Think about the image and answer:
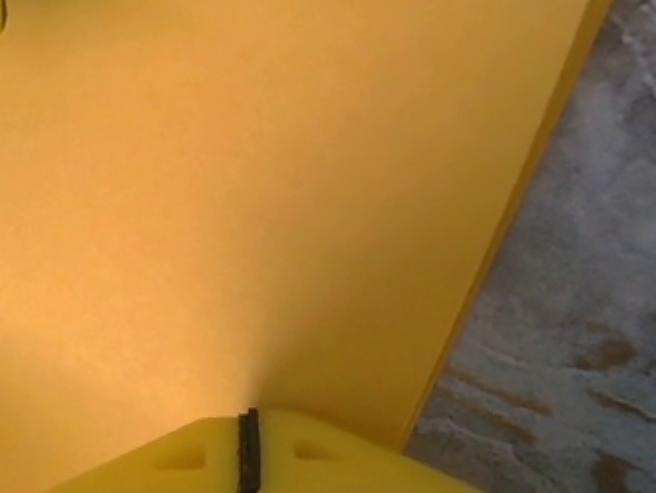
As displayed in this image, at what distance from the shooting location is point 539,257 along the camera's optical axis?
79mm

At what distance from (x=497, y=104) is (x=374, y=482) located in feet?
0.12

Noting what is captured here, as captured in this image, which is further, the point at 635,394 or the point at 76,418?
the point at 76,418

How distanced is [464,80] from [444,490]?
0.126ft

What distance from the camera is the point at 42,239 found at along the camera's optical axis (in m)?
0.10

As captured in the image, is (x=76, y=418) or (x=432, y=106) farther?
(x=76, y=418)

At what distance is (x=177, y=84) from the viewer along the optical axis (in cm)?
8.8

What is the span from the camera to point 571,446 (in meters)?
0.08

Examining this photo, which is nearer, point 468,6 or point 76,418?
point 468,6

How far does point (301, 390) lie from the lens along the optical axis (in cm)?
9.3

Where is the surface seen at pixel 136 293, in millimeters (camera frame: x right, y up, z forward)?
(-25, -6, 99)

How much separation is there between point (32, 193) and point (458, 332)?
0.06 meters

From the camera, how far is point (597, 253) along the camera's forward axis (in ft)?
0.25

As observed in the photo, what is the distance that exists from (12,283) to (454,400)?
0.205ft

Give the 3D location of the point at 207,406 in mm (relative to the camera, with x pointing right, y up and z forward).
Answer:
(-15, -20, 99)

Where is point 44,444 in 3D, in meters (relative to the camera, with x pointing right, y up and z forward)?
(-0.041, -0.029, 0.112)

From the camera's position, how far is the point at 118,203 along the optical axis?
0.10 m

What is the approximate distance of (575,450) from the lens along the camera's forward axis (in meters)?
0.08

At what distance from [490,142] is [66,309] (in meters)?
0.06

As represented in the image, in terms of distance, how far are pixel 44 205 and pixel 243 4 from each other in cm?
4.0

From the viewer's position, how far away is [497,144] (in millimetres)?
77
